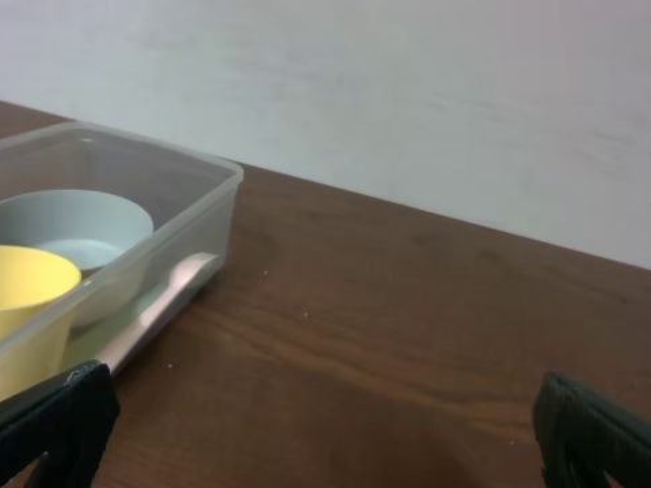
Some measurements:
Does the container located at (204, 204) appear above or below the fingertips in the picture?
In the picture, the container located at (204, 204) is above the fingertips.
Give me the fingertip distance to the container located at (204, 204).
I estimate 232 mm.
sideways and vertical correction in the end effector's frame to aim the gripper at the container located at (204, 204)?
Shift 81 mm to the left and 31 mm down.
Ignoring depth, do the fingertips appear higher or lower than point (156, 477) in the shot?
In the shot, the fingertips appear higher than point (156, 477).
